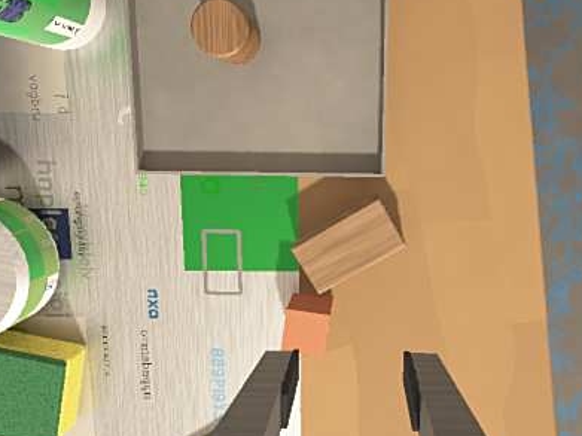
How far is the cylinder located at (225, 31) from where the picture was taken? (Unit: centimetres)
Approximately 24.2 centimeters.
Let me know whether the block located at (349, 244) is farther from the camera than 60 centimeters.
No.
I'd like to know the distance between point (213, 140) and the cube located at (307, 325). (Unit: centimetres)
Approximately 12.8 centimeters.
How far is the block located at (349, 244) away from point (186, 286)? (Unit: centimetres)
Approximately 11.5 centimeters.
